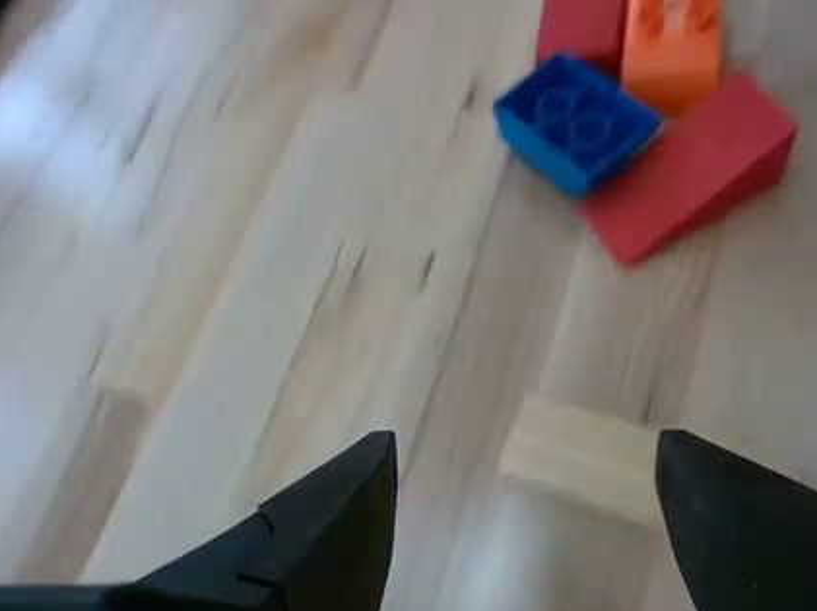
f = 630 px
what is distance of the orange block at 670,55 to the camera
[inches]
8.3 inches
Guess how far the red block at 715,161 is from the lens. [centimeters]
19.1 centimeters
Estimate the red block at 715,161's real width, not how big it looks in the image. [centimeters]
3.2 centimeters
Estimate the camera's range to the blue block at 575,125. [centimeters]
20.5 centimeters
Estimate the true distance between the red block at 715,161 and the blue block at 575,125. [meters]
0.046 meters
